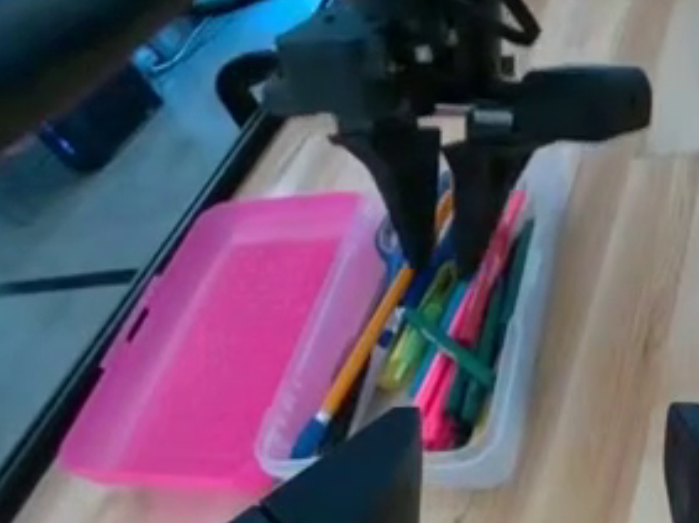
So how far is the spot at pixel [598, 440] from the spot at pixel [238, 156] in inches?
18

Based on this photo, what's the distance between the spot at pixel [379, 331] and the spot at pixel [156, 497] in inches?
7

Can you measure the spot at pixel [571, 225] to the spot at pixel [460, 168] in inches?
5

